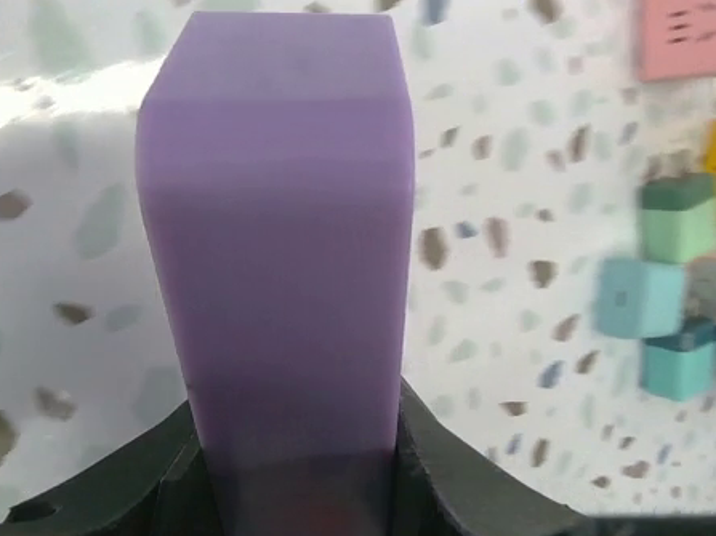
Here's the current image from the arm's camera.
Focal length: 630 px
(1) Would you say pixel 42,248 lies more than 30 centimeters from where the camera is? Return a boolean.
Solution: false
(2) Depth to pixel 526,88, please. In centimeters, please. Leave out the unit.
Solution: 29.3
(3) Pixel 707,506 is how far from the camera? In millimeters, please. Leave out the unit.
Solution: 467
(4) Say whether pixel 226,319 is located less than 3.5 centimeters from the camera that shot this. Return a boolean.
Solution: false
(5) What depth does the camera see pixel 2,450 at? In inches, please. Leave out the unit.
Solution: 6.9
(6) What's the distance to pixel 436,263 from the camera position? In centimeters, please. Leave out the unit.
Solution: 27.1
